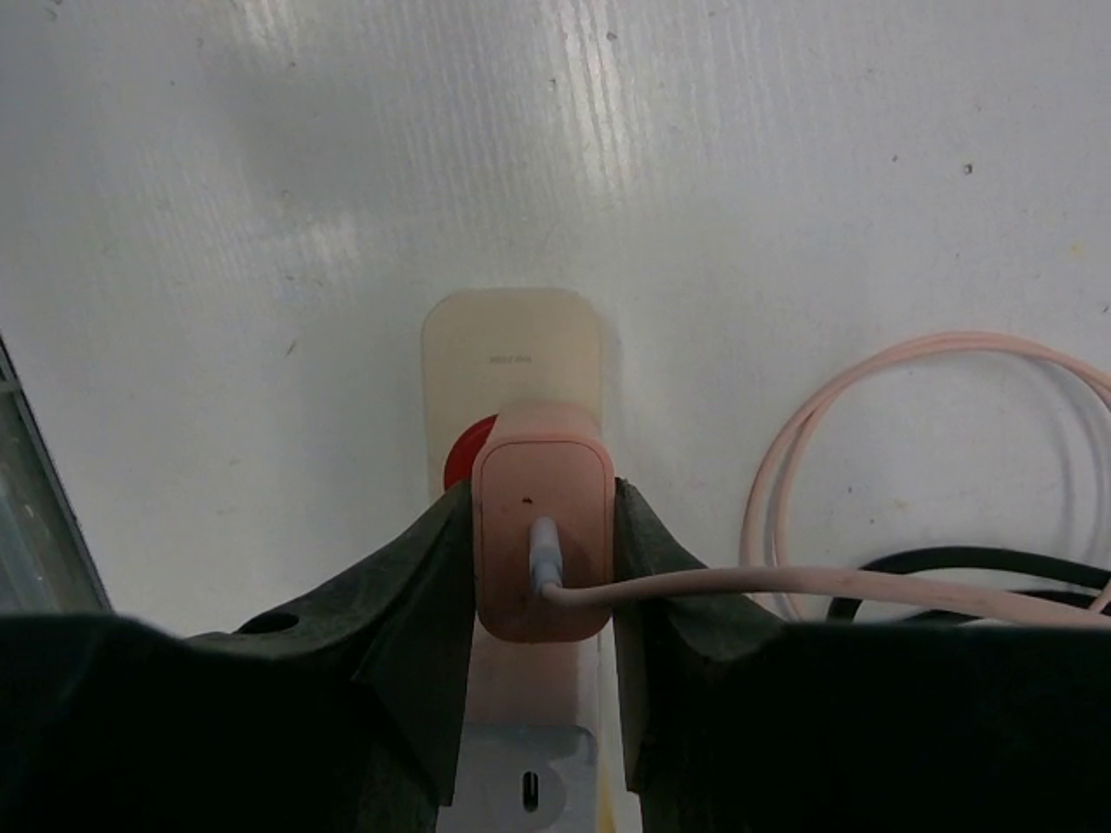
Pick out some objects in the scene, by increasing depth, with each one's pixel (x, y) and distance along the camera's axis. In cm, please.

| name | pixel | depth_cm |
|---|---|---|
| beige power strip | [483, 351] | 16.8 |
| pink cable | [785, 450] | 20.6 |
| black cable | [940, 557] | 21.3 |

